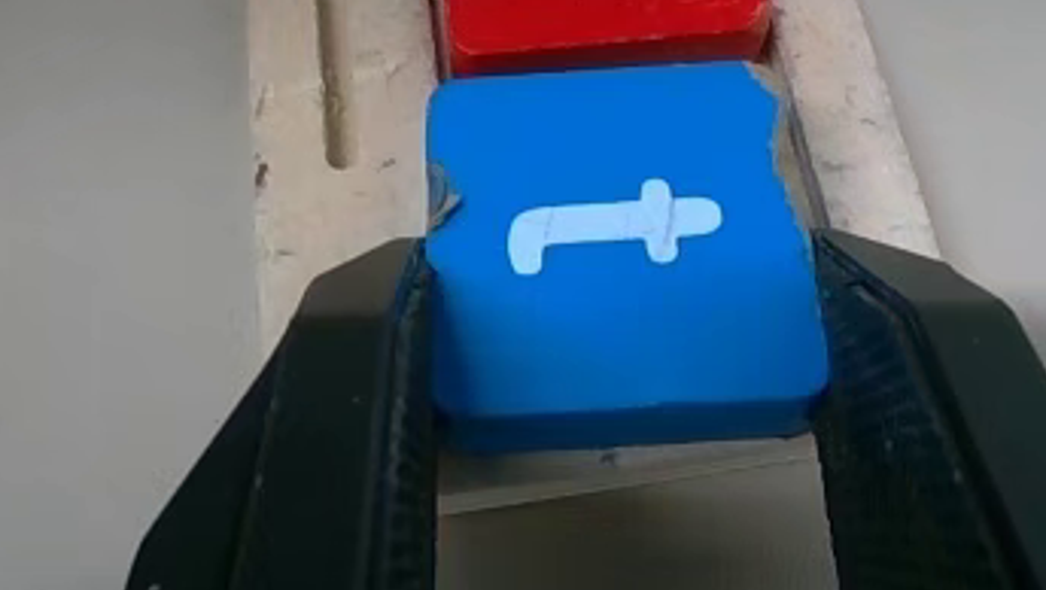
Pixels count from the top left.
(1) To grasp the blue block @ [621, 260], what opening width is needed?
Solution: 2.9 cm
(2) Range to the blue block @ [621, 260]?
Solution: 9.4 cm
